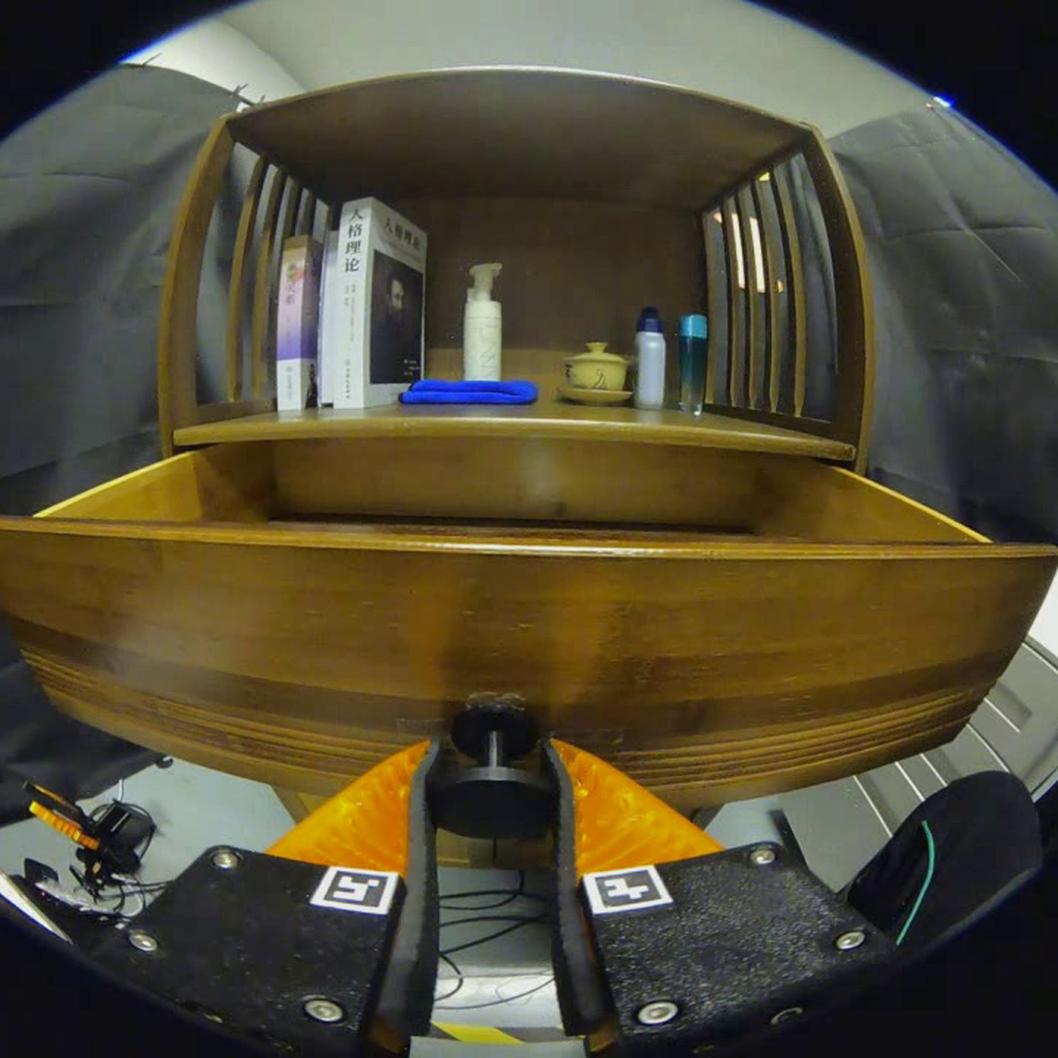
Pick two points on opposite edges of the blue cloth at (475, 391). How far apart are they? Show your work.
Physical span ≈ 13.9 cm
Edge pixels: (406, 391), (537, 391)
Span in the image = 537 − 406 = 131 px
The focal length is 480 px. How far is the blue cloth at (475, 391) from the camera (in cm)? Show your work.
Depth = focal length × physical span / span in the image = 480 × 13.9 / 131 = 50.9 cm
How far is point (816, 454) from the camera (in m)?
0.29
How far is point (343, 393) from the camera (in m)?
0.43
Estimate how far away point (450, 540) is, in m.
0.13
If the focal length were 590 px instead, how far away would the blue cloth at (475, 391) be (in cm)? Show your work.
Depth = focal length × physical span / span in the image = 590 × 13.9 / 131 = 62.6 cm
